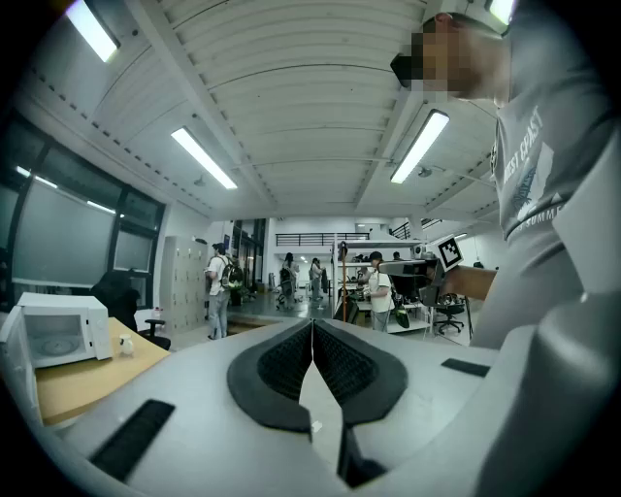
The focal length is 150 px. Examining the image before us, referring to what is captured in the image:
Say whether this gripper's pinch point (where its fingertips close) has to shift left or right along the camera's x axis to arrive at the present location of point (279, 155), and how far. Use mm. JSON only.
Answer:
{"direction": "left", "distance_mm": 482}

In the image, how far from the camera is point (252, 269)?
5.079 m

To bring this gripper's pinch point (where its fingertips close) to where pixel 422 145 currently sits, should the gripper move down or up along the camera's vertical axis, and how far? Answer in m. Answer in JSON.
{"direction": "up", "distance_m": 1.204}

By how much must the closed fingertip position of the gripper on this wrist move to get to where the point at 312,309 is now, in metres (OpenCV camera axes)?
(0.018, 1.641, 3.826)

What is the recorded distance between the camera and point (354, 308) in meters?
2.098

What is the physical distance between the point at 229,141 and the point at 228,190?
1557 millimetres

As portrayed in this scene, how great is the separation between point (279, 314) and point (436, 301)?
11.789ft

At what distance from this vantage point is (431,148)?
1.482 meters

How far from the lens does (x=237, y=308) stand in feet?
11.916

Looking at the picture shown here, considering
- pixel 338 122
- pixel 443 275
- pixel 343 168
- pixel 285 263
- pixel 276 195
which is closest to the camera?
pixel 443 275

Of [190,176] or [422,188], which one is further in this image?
[422,188]

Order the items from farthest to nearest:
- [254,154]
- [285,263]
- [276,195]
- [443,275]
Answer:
[285,263]
[276,195]
[254,154]
[443,275]

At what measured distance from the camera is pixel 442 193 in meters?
2.564

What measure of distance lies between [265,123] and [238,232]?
4170 mm

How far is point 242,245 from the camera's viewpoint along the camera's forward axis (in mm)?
4904

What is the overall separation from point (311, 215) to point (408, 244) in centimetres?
239.7

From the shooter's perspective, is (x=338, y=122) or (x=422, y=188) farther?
(x=422, y=188)

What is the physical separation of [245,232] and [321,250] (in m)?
2.784

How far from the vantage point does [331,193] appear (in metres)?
3.003

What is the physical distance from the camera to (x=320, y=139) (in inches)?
65.04

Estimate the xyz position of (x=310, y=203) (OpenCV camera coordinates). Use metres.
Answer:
(-0.048, -1.103, 3.464)

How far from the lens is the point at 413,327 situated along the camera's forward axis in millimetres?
2534

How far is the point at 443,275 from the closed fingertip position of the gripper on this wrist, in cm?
28.2

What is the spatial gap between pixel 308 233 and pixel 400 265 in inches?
177.64

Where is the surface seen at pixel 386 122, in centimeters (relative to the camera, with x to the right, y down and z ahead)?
(88.2, -149.2, 130.6)

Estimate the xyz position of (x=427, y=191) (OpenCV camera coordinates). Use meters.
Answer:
(2.524, -1.252, 2.610)
